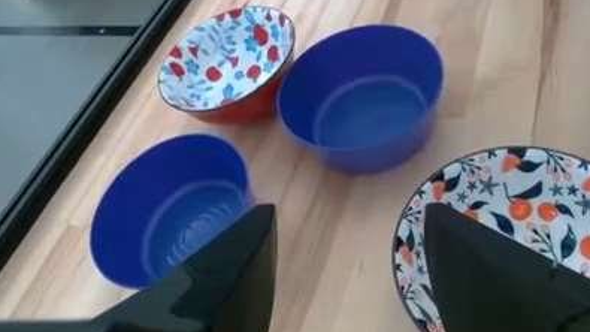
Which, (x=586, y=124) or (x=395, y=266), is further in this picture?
(x=586, y=124)

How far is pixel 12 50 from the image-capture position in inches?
101.43

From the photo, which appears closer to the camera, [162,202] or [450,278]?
[450,278]

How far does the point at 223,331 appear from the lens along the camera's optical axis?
0.065 metres

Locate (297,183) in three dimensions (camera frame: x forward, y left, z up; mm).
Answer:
(363, -2, -13)

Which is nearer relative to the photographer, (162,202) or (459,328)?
(459,328)

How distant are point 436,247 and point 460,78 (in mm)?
301

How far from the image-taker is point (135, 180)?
0.368 metres

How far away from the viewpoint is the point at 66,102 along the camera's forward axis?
2.128 meters

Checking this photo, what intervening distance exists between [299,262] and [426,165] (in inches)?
4.32

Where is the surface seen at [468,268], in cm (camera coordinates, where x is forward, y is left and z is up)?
(8.2, -2.9, -1.7)

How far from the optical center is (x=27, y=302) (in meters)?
0.383

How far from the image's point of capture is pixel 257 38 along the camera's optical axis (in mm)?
432

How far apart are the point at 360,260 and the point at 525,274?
0.803 feet

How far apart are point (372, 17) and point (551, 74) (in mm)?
169

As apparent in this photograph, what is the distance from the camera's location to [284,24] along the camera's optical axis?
39.6cm

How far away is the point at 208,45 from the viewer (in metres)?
0.436
